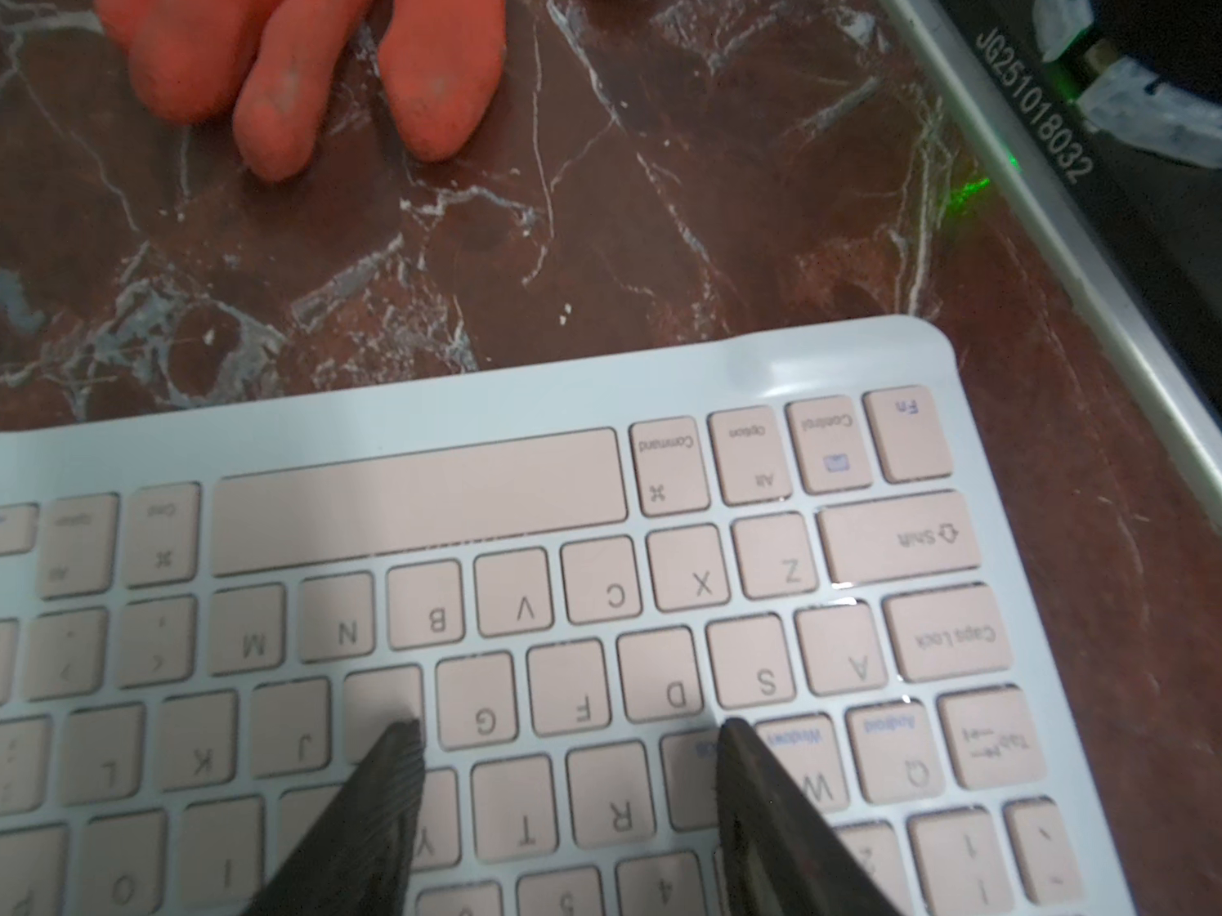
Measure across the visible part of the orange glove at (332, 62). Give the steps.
Actual size ~ 8.0 cm
Endpoints: (129, 62), (502, 62)
Size in the image = 502 - 129 = 373 px
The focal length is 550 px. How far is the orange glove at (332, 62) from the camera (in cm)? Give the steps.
Distance from the camera = focal length * actual size / size in the image = 550 * 8.0 / 373 = 11.8 cm
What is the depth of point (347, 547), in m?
0.110
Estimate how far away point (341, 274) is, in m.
0.131
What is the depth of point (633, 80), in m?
0.145
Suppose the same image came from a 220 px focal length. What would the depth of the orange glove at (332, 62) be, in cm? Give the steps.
Distance from the camera = focal length * actual size / size in the image = 220 * 8.0 / 373 = 4.7 cm
